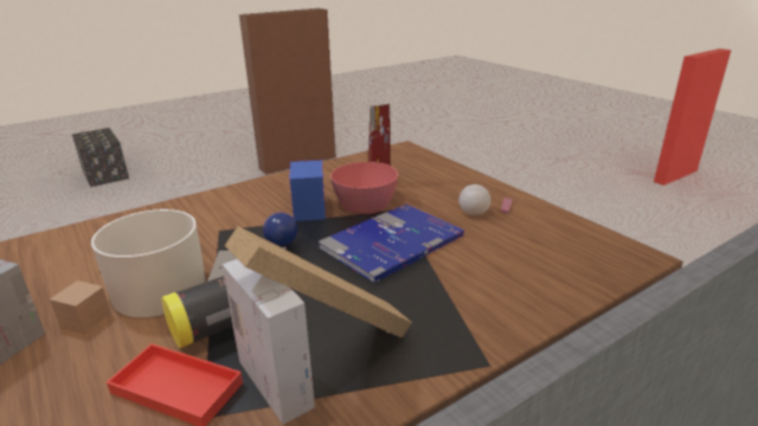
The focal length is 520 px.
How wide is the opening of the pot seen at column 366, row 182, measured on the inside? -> ~4.9 in
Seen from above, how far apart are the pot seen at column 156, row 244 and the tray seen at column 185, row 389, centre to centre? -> ~8.5 in
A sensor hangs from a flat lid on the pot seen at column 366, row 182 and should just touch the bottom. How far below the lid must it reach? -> ~2.3 in
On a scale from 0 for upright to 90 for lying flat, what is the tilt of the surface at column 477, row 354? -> ~89°
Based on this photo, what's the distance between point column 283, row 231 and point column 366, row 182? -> ~10.4 in
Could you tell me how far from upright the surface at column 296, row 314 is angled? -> ~1°
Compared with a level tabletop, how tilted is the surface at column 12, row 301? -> ~90°
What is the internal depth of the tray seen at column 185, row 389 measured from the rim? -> ~0.6 in
